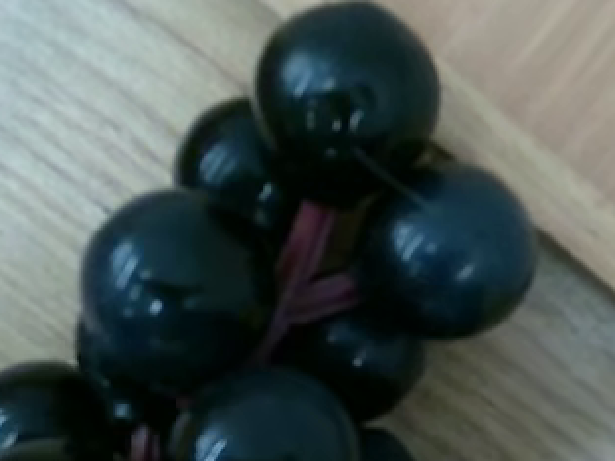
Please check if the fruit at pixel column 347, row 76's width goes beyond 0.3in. yes
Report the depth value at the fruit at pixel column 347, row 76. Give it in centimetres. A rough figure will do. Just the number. 8
